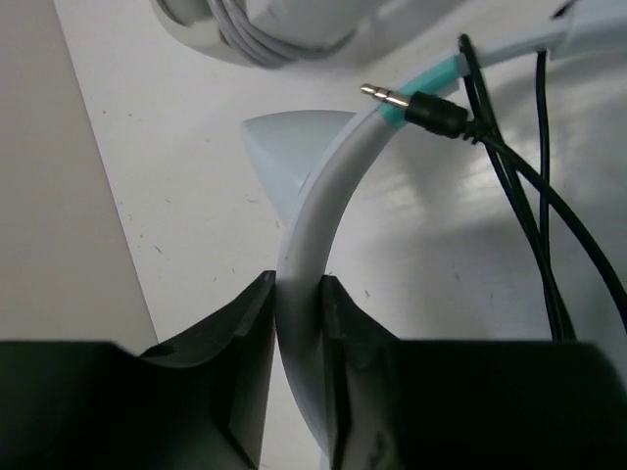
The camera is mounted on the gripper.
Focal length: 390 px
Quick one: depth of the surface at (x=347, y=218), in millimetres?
213 millimetres or so.

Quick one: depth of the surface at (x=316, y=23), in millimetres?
142 millimetres or so.

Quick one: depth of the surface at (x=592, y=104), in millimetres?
141 millimetres or so.

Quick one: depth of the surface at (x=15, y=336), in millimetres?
287 millimetres or so.

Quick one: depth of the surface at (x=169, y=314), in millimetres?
340 millimetres or so.

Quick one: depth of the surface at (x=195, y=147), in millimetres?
278 millimetres or so.

